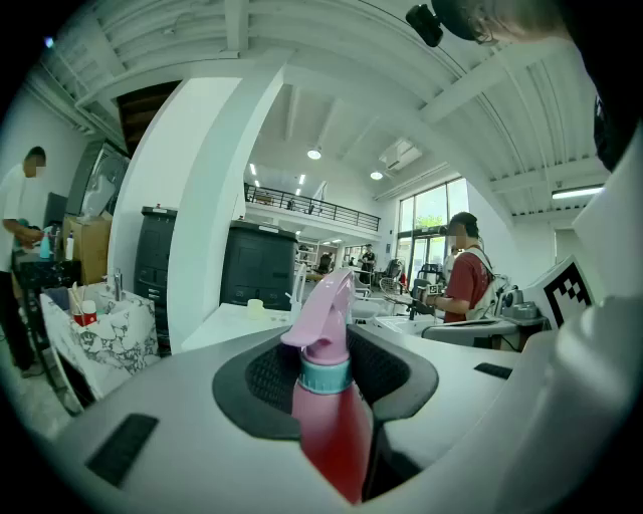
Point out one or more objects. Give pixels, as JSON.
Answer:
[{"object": "bottle", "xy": [329, 423]}]

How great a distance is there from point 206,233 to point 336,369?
2.590ft

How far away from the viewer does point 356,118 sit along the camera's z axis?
4222 millimetres

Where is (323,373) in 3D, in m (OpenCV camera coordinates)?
(0.000, 0.067, 0.073)

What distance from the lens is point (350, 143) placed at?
5268mm

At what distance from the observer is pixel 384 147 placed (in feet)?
16.36

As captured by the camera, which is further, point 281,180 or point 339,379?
point 281,180

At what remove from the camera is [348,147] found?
216.30 inches

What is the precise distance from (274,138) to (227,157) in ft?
21.42

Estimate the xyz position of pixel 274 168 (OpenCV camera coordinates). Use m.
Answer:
(-2.034, -3.755, 5.828)

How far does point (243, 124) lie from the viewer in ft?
2.06

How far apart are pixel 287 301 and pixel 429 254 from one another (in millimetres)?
6041

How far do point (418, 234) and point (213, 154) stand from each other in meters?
6.79

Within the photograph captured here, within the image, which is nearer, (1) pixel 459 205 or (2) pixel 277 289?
(2) pixel 277 289

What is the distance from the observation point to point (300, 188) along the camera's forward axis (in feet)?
22.38

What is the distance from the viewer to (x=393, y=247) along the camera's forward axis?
6.70m

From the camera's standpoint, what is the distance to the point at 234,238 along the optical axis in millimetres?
919

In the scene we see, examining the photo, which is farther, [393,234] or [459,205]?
[393,234]
